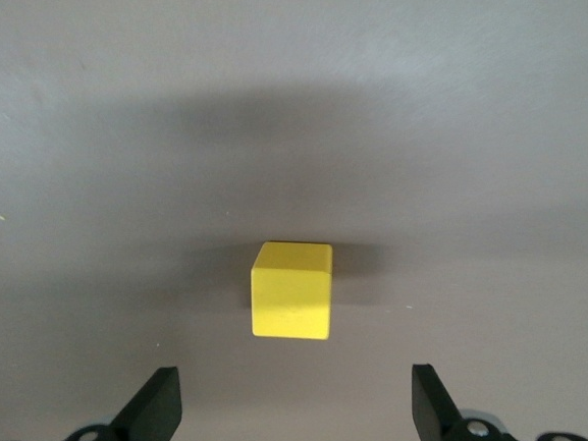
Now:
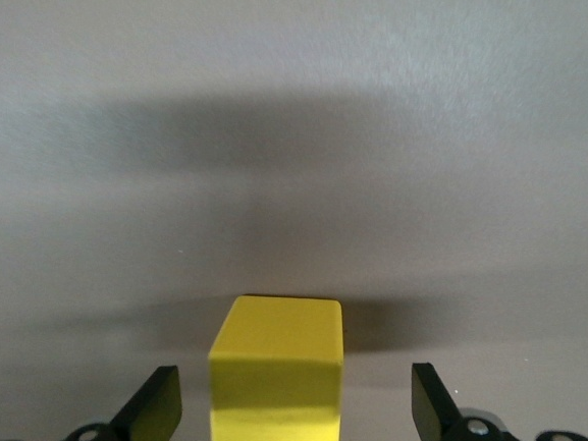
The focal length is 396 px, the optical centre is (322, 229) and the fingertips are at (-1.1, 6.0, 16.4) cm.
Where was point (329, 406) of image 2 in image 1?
[323, 301]
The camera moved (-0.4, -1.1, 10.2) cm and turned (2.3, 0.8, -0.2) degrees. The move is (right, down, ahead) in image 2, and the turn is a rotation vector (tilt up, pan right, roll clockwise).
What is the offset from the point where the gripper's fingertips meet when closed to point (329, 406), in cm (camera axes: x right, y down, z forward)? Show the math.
Same point in image 1: (323, 301)
Lens distortion: small
With the camera's turn undone = (323, 301) rotated by (-2.3, -0.8, 0.2) degrees = (317, 318)
Parallax in y = 318 - 406 = -88 px
Pixels from centre = 318 - 229 = 89 px
Depth = (focal length * move down - pixels from centre * move ahead) / parallax = (396 * (-1.1) - 89 * 10.2) / (-88) = (-435.6 - 907.8) / (-88) = -1343.4 / (-88) = 15.3 cm
Right of the camera = (x - centre x) * depth / focal length = (329 - 322) * 15.3 / 396 = 0.3 cm
Down from the camera = (y - centre y) * depth / focal length = (406 - 229) * 15.3 / 396 = 6.8 cm
Offset = (right, down, depth) - fingertips = (0.3, 6.8, 15.3) - (-1.1, 6.0, 16.4) = (1.4, 0.8, -1.1) cm
Would the fingertips close on that exact spot? yes
